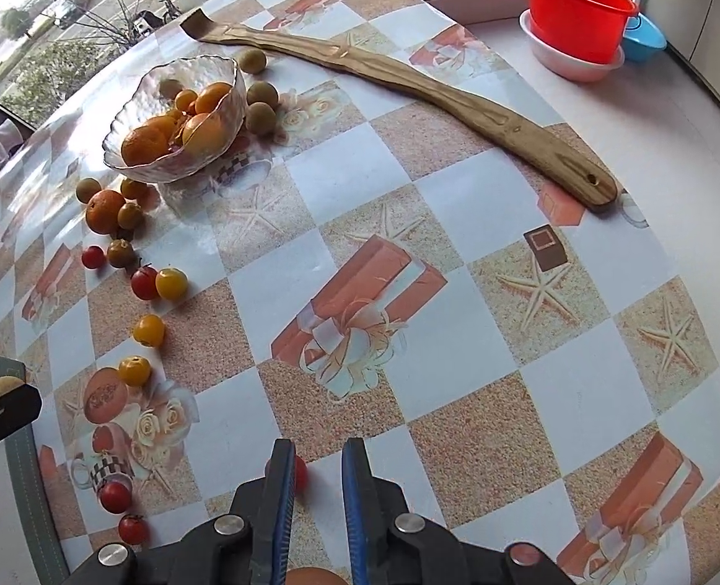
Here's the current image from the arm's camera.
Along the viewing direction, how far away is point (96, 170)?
31.5 centimetres

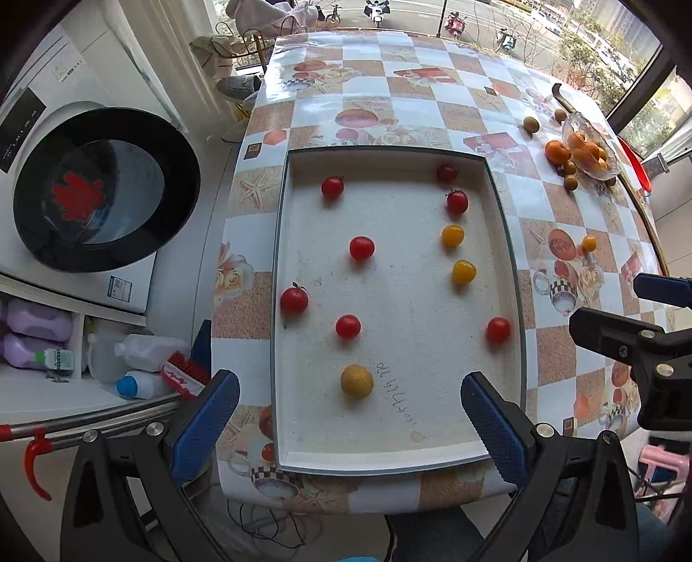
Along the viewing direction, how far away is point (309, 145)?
27.4 centimetres

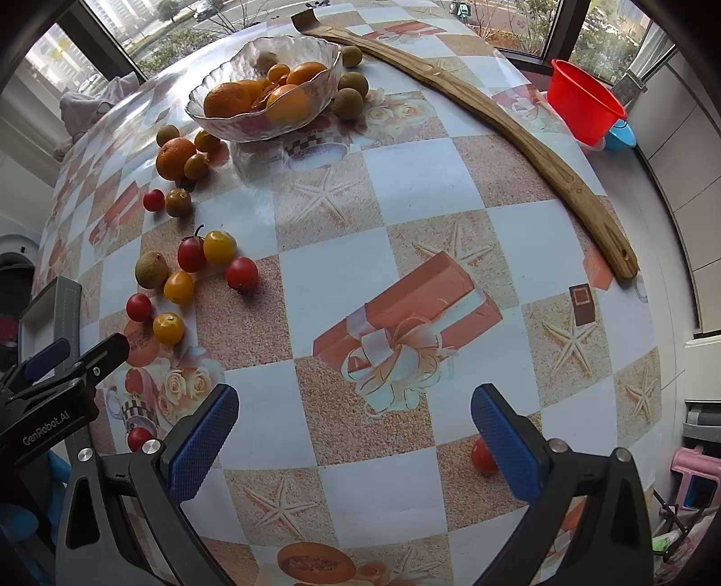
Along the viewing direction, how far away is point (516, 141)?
14.9 centimetres

